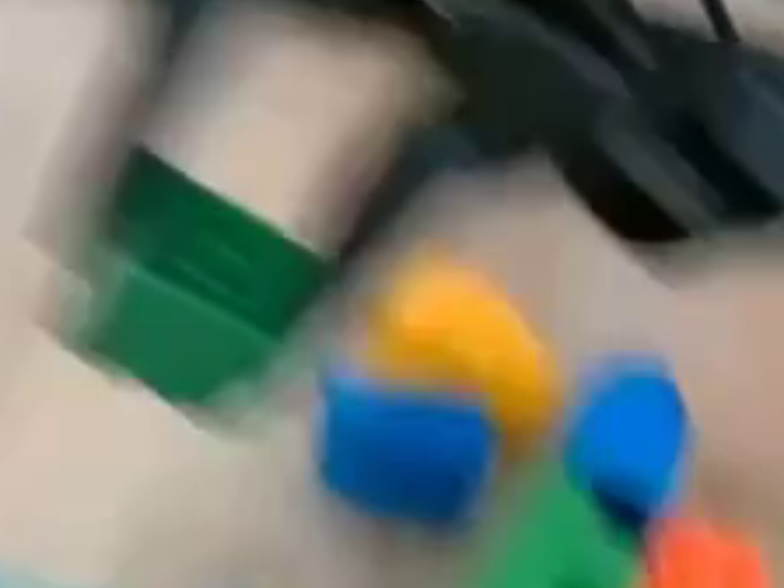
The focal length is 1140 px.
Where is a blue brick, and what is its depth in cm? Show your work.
Location: (407, 439)
Edge pixels: (320, 433), (487, 471)
Size in pixels = sqrt((487 - 320)^2 + (471 - 433)^2) = 171 px
True size: about 4.7 cm
Distance from the camera = focal length * true size / size in pixels = 1140 * 4.7 / 171 = 31.3 cm
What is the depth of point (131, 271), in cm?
17.0
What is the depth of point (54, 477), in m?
0.308
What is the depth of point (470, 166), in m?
0.201
